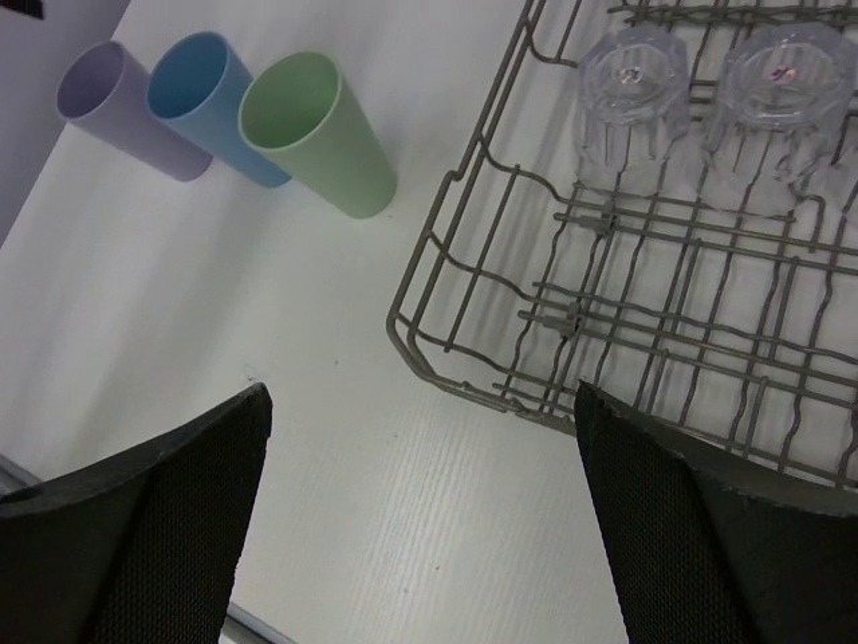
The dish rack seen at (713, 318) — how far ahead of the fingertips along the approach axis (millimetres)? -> 144
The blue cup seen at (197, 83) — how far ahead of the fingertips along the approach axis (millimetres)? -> 388
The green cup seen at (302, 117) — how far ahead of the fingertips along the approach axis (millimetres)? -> 325
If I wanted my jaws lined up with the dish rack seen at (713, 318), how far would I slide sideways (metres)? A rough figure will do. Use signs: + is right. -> 0.19
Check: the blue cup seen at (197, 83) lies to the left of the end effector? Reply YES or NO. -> YES
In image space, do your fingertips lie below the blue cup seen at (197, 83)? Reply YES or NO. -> YES
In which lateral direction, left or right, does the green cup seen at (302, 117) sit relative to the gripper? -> left
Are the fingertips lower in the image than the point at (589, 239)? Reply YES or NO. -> YES
